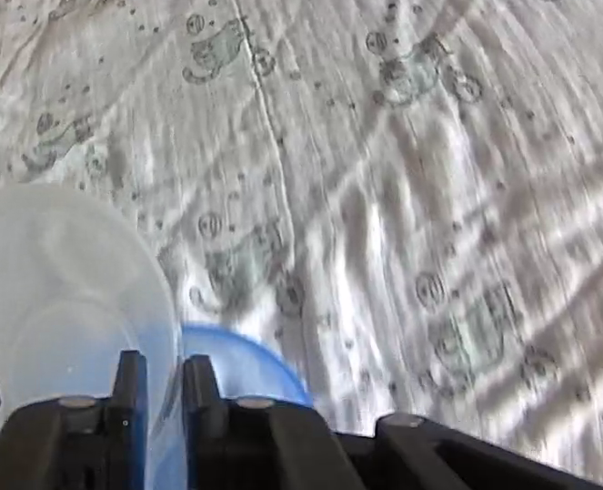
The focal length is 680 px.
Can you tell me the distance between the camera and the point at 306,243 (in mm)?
285

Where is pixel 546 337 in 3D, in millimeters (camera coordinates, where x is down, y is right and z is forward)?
(35, 93, 242)

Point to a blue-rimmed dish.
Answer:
[257,362]

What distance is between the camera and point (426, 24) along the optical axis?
326mm

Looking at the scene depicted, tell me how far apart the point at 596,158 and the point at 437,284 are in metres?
0.087

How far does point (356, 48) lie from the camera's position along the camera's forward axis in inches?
13.01

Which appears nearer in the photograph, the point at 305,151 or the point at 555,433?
the point at 555,433

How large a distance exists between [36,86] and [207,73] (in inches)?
4.49

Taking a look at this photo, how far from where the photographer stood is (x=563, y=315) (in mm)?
243

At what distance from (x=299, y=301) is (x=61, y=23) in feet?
0.824

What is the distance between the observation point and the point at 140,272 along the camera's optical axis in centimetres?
15.2

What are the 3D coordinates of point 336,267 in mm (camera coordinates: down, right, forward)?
(9, 15, 276)

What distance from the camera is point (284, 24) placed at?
1.148ft

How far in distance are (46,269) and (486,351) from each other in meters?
0.162

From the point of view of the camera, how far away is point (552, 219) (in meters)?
0.260

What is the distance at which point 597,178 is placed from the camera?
26.2cm

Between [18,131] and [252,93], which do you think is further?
[18,131]

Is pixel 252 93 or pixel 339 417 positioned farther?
pixel 252 93
